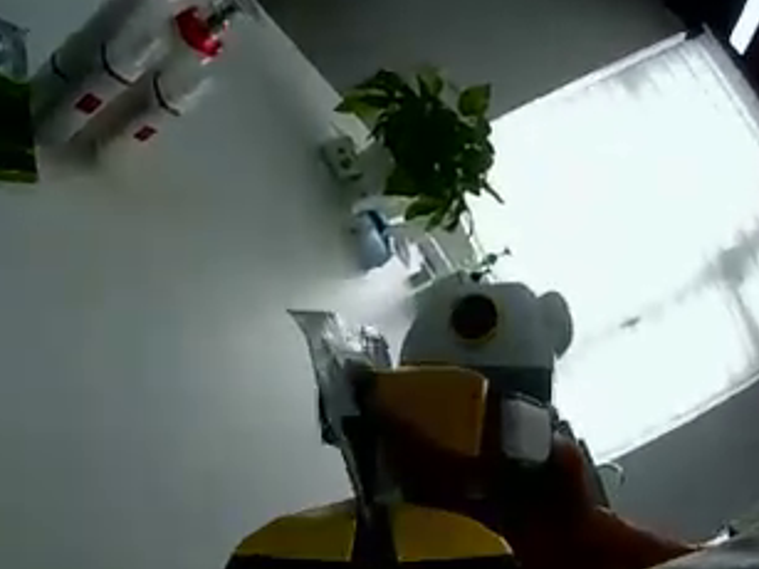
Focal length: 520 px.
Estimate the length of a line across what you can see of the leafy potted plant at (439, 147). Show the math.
Actual span ≈ 31.4 cm
Opposite edges: (401, 74), (467, 198)
Span in pixels = √((467 - 401)² + (198 - 74)²) = 140 px
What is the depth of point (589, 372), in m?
2.237
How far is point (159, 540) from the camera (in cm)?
25.4
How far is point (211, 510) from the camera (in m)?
0.308
